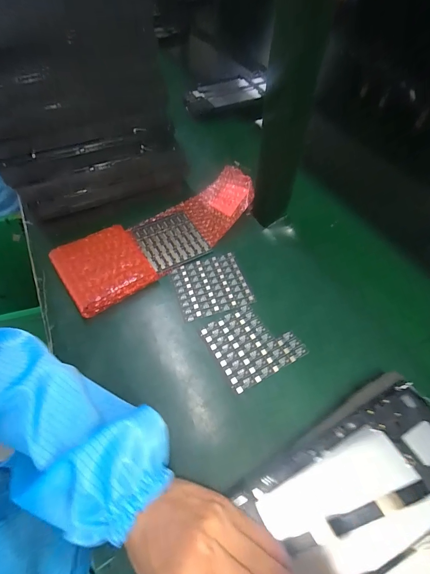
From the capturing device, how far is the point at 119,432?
24.8 cm

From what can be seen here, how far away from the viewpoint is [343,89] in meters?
0.971

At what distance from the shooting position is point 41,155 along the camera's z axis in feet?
1.261

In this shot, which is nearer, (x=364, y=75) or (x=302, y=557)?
(x=302, y=557)

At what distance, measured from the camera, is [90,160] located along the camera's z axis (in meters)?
0.415

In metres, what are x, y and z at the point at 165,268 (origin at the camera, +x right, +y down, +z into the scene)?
(-0.073, -0.027, 0.434)

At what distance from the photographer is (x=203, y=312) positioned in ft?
1.289

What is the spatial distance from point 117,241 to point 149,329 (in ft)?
0.506

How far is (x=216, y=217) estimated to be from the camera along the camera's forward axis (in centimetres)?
48.8

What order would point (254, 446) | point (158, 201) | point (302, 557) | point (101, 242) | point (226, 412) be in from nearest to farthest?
1. point (302, 557)
2. point (254, 446)
3. point (226, 412)
4. point (101, 242)
5. point (158, 201)

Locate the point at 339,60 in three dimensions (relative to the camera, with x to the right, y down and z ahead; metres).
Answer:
(0.403, -0.730, 0.956)

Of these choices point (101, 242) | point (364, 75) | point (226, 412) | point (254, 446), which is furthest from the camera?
point (364, 75)

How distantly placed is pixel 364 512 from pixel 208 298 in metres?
0.270

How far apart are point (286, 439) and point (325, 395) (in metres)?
0.068

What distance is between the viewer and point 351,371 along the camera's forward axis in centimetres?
34.5

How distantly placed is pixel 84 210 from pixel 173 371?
28.7cm

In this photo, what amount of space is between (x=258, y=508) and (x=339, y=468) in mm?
80

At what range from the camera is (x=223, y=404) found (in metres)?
0.324

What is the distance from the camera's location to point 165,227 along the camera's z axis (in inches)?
19.18

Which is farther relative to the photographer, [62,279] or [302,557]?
[62,279]

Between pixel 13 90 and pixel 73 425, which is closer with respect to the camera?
pixel 73 425

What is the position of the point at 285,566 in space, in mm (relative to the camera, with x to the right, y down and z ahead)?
(54, 213, 226)

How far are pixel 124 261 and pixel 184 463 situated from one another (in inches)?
10.48
